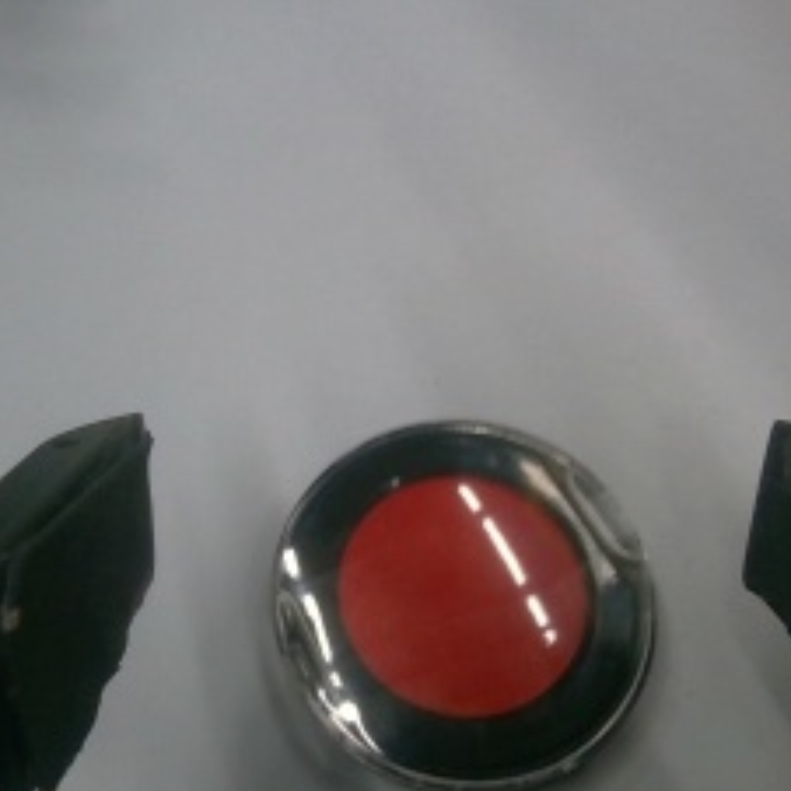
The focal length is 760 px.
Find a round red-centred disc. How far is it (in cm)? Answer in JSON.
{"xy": [463, 596], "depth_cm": 12.2}
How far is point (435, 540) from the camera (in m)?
0.128
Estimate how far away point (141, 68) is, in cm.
21.7
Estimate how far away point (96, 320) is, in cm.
16.5
